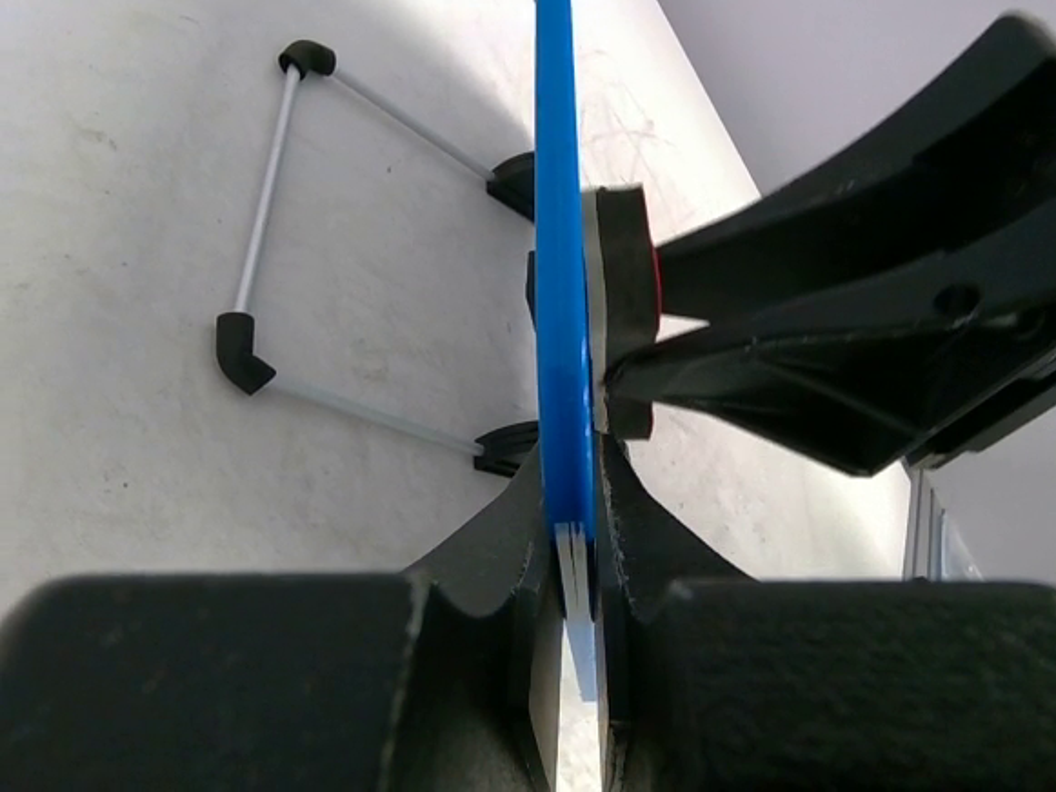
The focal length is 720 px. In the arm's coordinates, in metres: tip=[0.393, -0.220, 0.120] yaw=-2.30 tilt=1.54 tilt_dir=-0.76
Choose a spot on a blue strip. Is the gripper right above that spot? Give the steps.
Blue strip: pixel (564, 324)
Going straight down, the gripper lands at: (298, 578)
Gap right in the picture ≈ -0.046 m, after correcting for the viewing angle (in raw pixels, the point is right of the landing spot)
Gap up in the picture ≈ -0.017 m, after correcting for the viewing angle (in raw pixels, the point is above the landing spot)
Picture right, in the arm's axes = (cos(yaw), sin(yaw)) = (cos(-2.30), sin(-2.30)) = (-0.666, -0.746)
Picture up, in the arm's axes = (-sin(yaw), cos(yaw)) = (0.746, -0.666)
Move = gap right · picture right + gap up · picture up = -0.046 · (-0.666, -0.746) + (-0.017) · (0.746, -0.666) = (0.018, 0.046) m
Goal = tip + move = (0.393, -0.220) + (0.018, 0.046) = (0.411, -0.174) m
Distance to move = √(0.018² + 0.046²) = 0.049 m
Lined up (within 0.02 m)? 0.049 ≥ 0.02, so no
